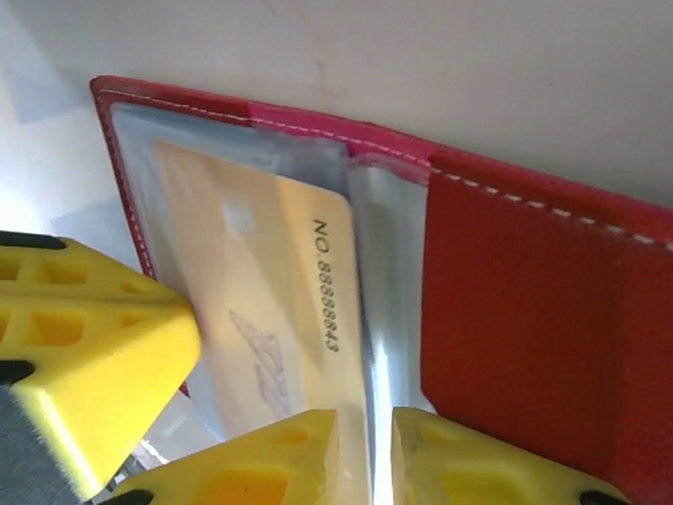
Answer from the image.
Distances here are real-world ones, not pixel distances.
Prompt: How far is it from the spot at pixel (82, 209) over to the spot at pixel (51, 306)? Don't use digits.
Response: nine centimetres

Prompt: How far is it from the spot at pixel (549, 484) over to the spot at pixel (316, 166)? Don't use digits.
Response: five centimetres

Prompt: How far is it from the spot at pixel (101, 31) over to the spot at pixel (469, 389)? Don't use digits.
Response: twelve centimetres

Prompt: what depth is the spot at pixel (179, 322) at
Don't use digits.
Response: twelve centimetres

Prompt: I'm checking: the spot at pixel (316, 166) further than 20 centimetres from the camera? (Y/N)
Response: N

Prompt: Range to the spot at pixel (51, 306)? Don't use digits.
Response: eleven centimetres

